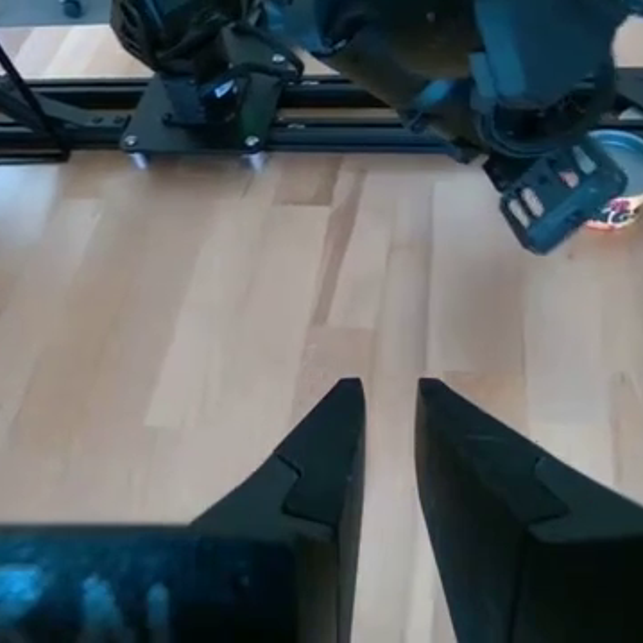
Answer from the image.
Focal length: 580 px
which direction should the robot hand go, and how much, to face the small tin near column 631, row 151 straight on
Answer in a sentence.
Aligning the claw with the small tin near column 631, row 151 in the gripper's frame takes 8 inches right and 1 inch up.

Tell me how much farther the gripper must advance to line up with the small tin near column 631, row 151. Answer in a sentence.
The axial distance from the jaws to the small tin near column 631, row 151 is 12 inches.

